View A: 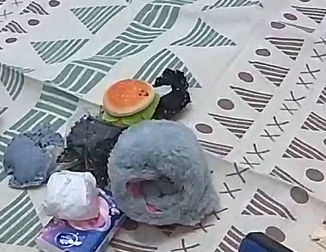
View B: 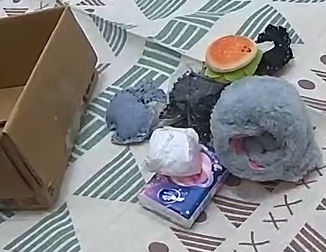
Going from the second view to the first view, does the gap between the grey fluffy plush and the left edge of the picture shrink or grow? shrink
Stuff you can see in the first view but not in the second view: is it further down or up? up
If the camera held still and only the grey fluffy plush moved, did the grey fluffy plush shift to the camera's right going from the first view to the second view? yes
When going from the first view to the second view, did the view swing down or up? down
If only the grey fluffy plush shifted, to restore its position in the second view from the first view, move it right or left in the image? right
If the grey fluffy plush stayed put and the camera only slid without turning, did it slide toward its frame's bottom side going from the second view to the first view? no
